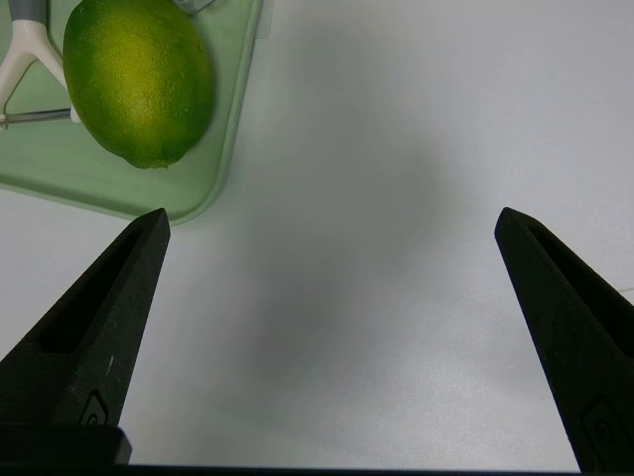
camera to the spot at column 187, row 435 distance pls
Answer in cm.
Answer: 24.2 cm
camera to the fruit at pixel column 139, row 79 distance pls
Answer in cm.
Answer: 17.7 cm
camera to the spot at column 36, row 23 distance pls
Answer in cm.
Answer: 23.5 cm
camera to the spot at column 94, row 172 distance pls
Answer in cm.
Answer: 24.5 cm
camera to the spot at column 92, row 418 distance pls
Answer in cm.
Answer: 7.1 cm
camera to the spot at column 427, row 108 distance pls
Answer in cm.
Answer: 21.6 cm
